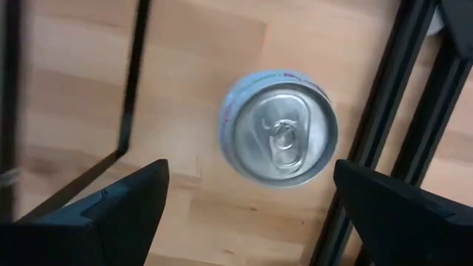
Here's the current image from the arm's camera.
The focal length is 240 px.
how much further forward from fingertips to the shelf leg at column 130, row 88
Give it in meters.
Approximately 0.136 meters
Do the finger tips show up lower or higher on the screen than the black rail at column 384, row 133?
Lower
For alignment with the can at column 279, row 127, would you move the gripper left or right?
Right
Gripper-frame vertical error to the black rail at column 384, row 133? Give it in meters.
Down by 0.029 meters
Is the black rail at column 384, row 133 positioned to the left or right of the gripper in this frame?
Right
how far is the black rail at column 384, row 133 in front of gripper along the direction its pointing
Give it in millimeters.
Approximately 127 millimeters
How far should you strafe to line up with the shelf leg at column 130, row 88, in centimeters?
Left by 11.2 centimeters
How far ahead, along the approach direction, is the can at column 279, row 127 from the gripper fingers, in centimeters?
Approximately 1.9 centimeters
